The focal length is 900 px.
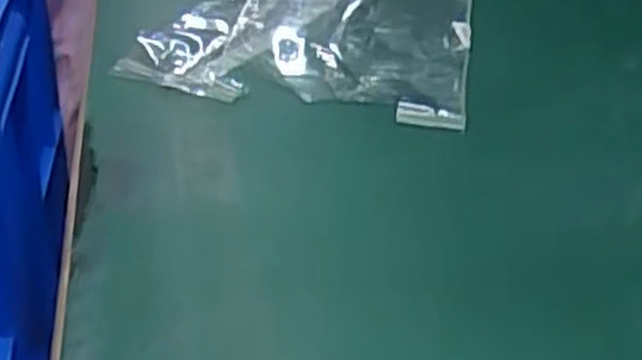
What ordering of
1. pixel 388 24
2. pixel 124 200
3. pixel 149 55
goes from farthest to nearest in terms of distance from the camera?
pixel 388 24
pixel 149 55
pixel 124 200

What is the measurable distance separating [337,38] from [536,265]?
0.662ft

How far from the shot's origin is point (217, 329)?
29.4 centimetres

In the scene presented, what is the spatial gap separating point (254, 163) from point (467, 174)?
0.088 m

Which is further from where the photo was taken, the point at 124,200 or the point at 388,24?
the point at 388,24

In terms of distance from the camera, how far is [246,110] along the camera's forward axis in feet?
1.374

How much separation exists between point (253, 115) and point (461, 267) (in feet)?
0.446

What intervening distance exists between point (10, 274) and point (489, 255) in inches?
15.14

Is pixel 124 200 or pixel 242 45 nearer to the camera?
pixel 124 200

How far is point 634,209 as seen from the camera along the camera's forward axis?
1.165 ft

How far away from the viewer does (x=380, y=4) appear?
0.522 metres

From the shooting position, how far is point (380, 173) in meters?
0.377

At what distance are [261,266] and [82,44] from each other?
0.650 metres

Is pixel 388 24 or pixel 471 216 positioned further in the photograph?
pixel 388 24

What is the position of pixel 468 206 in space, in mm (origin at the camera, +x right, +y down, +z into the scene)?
(57, 10, 357)

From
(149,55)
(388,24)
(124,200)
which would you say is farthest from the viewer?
(388,24)

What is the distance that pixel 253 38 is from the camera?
18.79 inches

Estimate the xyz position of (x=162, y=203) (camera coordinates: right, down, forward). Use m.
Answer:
(-0.063, 0.009, 0.351)

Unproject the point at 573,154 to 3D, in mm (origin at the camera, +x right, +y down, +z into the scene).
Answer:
(107, -11, 397)

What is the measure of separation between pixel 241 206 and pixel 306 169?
0.117ft

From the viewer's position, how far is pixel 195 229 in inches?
13.29

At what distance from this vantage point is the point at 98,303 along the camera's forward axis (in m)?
0.296

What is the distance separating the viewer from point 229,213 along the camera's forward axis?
34.8 centimetres
